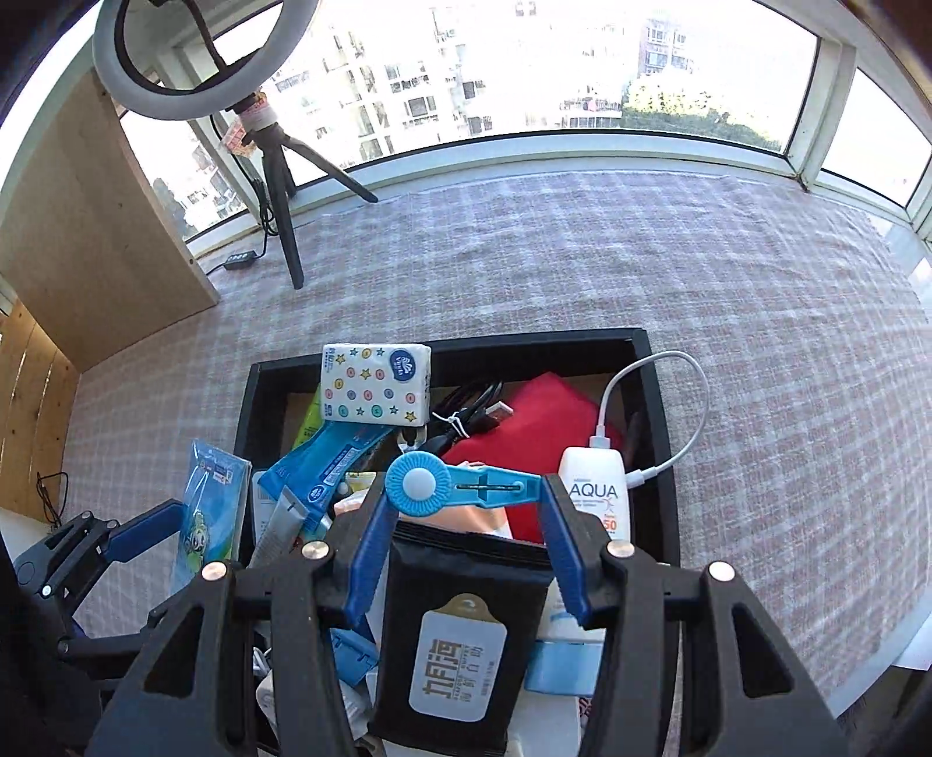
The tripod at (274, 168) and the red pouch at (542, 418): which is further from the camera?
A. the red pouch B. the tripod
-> B. the tripod
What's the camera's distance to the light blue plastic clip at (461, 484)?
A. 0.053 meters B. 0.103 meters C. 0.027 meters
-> B. 0.103 meters
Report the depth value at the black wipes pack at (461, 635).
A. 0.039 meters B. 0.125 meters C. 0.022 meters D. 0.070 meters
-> B. 0.125 meters
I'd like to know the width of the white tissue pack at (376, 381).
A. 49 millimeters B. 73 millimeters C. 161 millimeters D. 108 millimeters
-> A. 49 millimeters
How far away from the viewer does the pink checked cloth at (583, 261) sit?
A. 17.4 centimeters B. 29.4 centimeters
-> B. 29.4 centimeters
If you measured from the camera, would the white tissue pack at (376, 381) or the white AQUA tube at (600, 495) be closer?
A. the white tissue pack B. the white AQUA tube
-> B. the white AQUA tube
